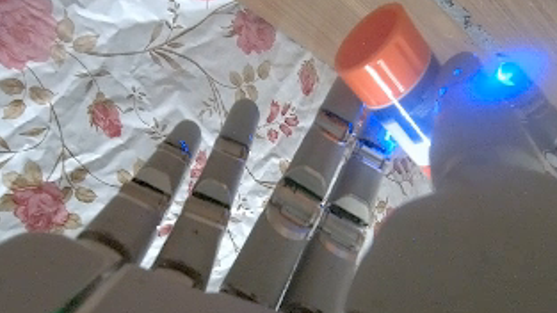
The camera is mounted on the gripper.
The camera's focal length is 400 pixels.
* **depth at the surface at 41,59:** 42 cm
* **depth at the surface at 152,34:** 47 cm
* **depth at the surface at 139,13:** 46 cm
